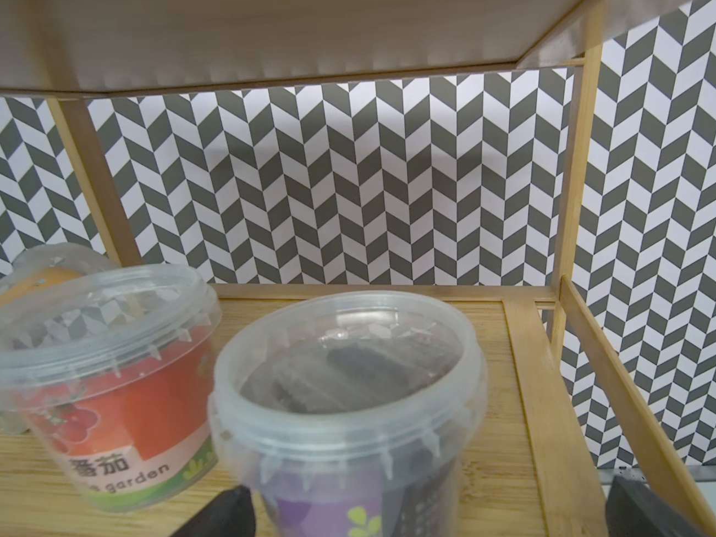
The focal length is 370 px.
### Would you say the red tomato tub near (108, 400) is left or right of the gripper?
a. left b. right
a

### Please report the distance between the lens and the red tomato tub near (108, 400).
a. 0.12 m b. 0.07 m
a

